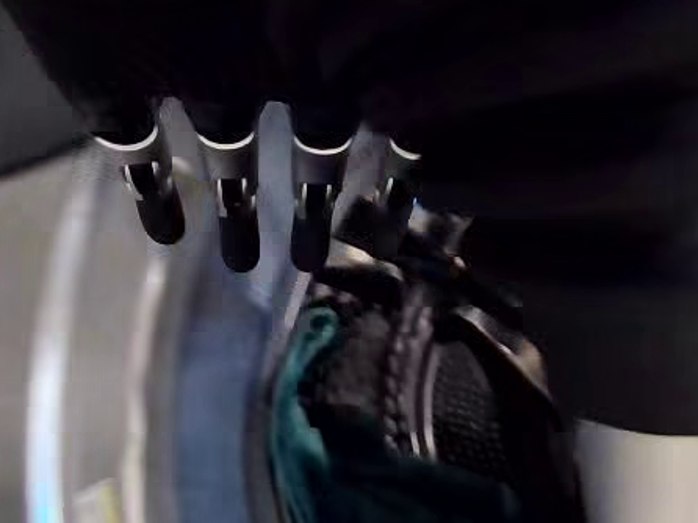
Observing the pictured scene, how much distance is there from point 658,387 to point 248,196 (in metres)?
0.12

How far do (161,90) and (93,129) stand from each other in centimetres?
2.7

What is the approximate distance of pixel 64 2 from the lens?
0.07 m

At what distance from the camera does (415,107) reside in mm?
68

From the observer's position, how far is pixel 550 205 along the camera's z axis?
0.06 m

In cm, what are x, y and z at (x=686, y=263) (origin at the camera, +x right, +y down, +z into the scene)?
(4.0, 0.1, 5.8)

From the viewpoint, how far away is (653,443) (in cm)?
7.2

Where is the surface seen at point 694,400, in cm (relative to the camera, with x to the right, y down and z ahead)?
(4.8, 1.9, 6.5)

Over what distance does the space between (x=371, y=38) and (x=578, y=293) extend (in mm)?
44

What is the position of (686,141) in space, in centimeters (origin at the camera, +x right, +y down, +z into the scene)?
(3.5, -1.2, 5.2)

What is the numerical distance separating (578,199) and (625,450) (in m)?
0.04

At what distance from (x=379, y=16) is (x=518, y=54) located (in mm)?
18

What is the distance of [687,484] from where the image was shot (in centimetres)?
7.3

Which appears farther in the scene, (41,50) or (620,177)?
(41,50)

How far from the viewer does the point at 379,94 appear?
7.2 centimetres

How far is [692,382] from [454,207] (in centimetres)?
4.1

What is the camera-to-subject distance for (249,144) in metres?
0.14

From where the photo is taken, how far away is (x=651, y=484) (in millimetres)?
76

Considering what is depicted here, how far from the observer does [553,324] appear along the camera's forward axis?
0.07m

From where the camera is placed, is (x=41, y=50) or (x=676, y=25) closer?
(x=676, y=25)
